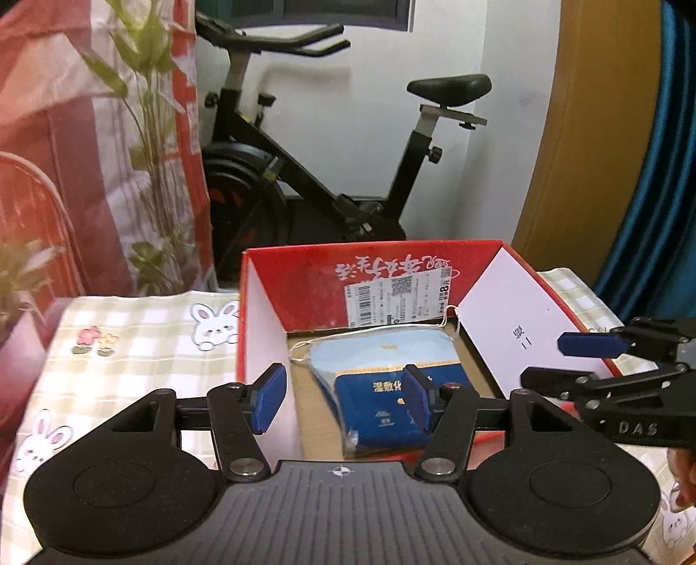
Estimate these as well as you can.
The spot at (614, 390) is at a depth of 117 millimeters.
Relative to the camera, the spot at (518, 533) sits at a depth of 37 millimeters.
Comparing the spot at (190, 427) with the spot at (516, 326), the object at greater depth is the spot at (516, 326).
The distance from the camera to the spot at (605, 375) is 211 millimeters.
